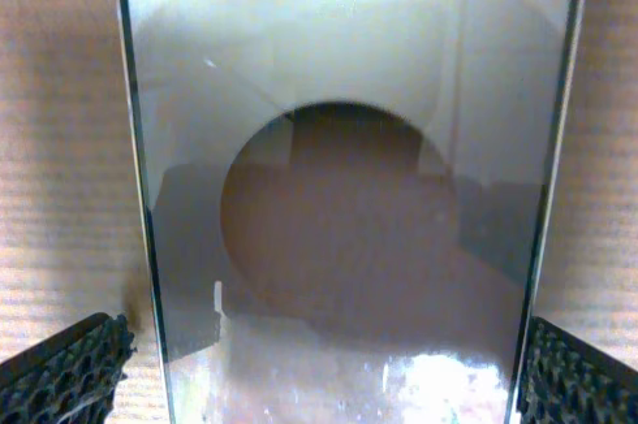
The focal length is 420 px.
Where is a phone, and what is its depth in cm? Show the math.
Location: (348, 81)
Endpoints: (139, 189), (550, 189)
Size in the image = 550 - 139 = 411 px
Actual size: about 8.6 cm
Depth = focal length * actual size / size in the image = 420 * 8.6 / 411 = 8.8 cm
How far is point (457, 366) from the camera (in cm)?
9.6
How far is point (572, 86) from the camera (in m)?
0.08
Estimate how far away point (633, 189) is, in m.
0.09
